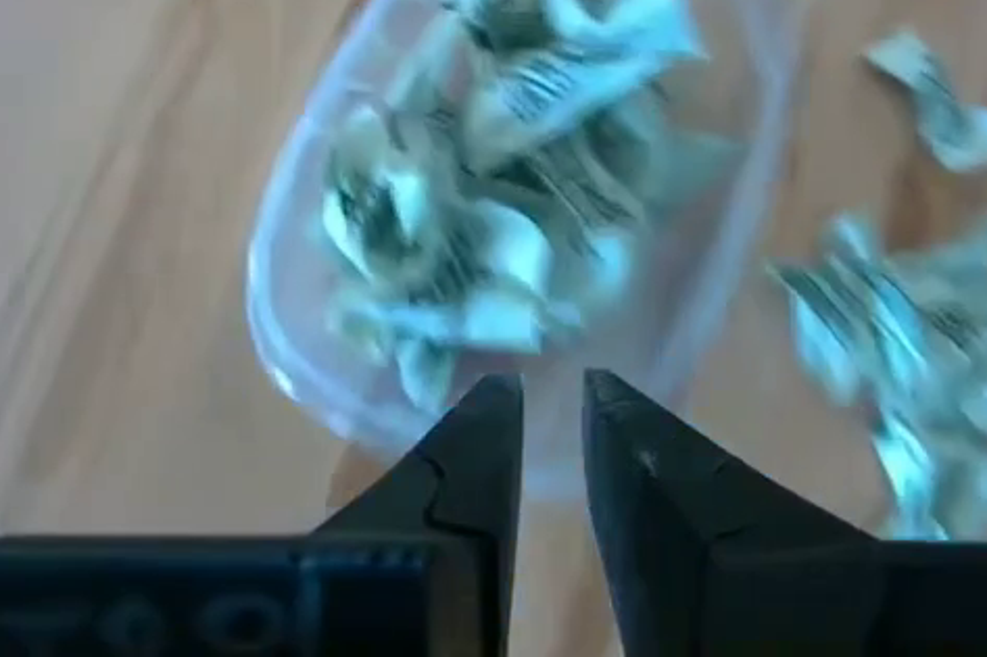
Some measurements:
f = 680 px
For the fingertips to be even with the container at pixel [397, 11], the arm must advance 10.7 centimetres.
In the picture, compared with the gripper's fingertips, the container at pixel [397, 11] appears higher.
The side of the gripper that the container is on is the left.
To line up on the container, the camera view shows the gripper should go up.
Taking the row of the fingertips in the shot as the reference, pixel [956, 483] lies below it.
